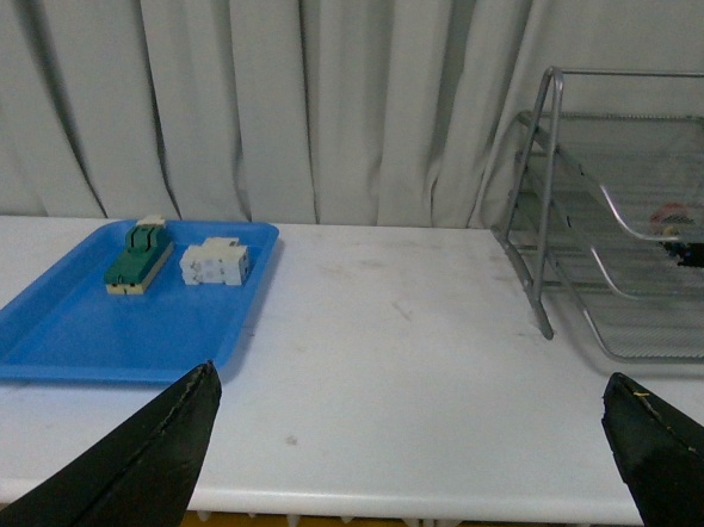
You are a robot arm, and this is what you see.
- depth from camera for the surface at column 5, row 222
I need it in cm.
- 76.6 centimetres, roughly.
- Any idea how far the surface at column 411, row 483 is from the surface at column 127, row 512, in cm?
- It's about 33.8 centimetres.
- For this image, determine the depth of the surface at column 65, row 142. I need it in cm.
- Around 69.6 centimetres.
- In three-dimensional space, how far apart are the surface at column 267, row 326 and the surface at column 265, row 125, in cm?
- They're about 29.0 centimetres apart.
